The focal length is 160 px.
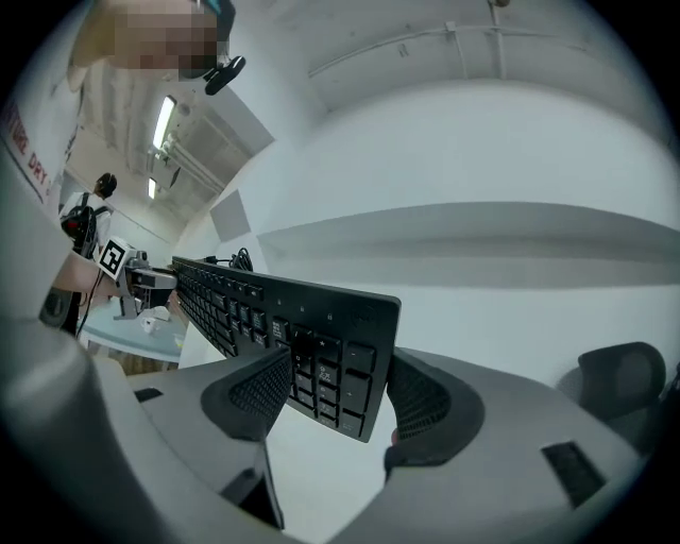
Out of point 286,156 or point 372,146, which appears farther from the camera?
point 286,156

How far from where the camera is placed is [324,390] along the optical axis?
0.281 ft

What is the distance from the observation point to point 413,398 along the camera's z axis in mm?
57

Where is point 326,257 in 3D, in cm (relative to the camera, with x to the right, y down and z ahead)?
(-5.3, -4.3, 64.5)

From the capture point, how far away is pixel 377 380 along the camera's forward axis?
7.3 centimetres

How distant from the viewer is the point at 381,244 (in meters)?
0.549

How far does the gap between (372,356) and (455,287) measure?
0.432 metres

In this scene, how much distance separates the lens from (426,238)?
471mm

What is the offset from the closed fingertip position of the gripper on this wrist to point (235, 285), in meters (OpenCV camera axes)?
(-0.074, -0.040, 0.004)

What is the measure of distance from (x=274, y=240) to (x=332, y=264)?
29.9 centimetres

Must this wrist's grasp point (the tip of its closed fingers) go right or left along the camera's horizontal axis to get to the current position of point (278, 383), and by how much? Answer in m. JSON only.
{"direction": "left", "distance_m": 0.027}

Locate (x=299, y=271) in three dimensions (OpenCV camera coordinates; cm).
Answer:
(-17.8, 1.4, 68.6)

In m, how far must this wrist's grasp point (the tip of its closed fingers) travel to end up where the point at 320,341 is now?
0.026

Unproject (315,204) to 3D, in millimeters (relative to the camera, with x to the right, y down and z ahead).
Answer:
(-90, -232, 557)

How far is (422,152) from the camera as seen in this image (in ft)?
1.406

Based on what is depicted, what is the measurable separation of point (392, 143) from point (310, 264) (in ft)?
1.956

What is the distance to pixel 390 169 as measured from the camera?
457 mm

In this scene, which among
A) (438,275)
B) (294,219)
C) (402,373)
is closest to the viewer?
(402,373)

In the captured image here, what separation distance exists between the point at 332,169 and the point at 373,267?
1.497ft

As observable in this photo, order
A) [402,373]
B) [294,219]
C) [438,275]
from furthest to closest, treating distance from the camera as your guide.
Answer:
[294,219]
[438,275]
[402,373]

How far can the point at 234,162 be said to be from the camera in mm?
2038

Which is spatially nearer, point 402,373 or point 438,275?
point 402,373

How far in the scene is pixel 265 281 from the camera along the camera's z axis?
9.9cm

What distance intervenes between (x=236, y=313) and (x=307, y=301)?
7.3cm

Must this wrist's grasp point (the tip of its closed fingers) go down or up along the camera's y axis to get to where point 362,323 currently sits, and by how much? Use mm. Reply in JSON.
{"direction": "up", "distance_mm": 27}

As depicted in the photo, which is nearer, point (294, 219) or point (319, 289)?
point (319, 289)

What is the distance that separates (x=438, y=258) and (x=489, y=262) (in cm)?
15.1
